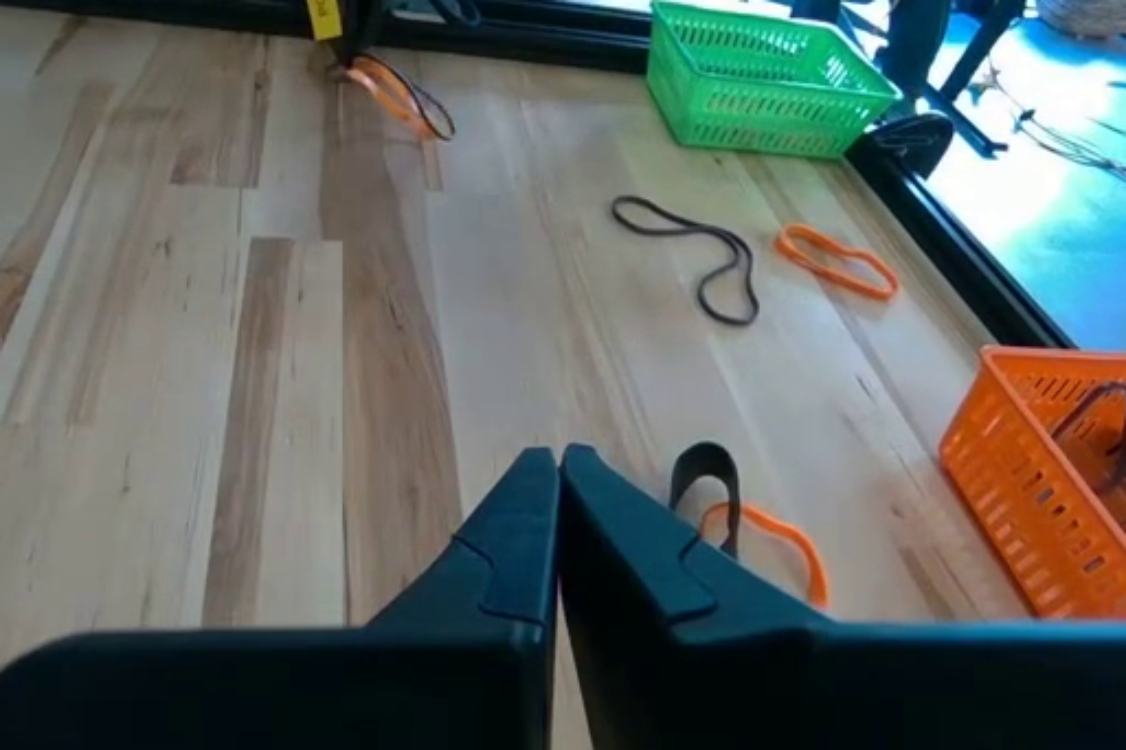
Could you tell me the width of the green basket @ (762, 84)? around 16.6 cm
